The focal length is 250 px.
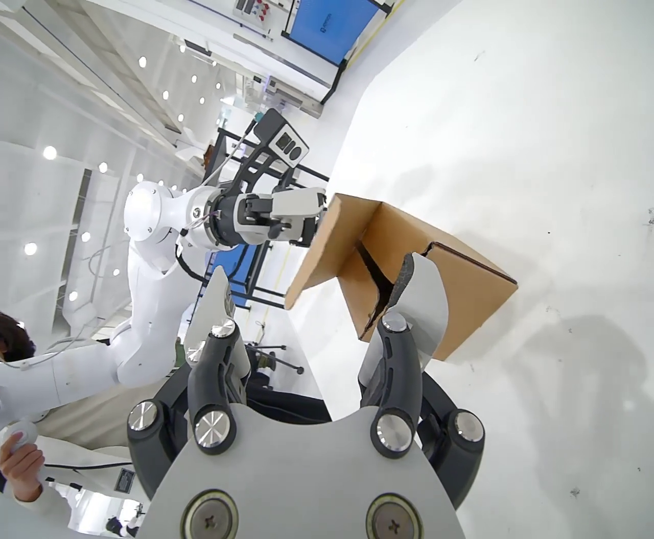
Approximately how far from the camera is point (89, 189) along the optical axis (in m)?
3.719

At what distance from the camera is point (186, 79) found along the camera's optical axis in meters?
4.348

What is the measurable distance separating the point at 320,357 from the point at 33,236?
182.04 inches

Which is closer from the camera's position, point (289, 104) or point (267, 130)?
point (267, 130)

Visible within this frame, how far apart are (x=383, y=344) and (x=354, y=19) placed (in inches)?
164.84

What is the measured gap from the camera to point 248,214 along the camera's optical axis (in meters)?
0.236

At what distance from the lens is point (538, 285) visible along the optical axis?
5.73 inches

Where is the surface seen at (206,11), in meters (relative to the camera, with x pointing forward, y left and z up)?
(3.106, 1.402, 3.319)

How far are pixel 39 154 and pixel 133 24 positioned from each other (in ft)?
7.179

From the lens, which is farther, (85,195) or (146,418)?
(85,195)

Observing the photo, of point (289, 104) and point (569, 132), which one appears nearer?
point (569, 132)

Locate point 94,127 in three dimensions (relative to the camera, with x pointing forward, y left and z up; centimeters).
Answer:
(353.3, 322.4, 196.2)

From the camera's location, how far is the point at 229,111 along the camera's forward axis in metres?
4.566

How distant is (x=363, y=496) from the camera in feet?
0.150

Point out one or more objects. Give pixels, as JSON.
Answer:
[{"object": "carton", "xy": [444, 276]}]

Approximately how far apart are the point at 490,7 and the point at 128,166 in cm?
549.4

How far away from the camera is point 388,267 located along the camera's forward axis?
0.176 meters

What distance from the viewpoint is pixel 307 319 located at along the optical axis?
470mm
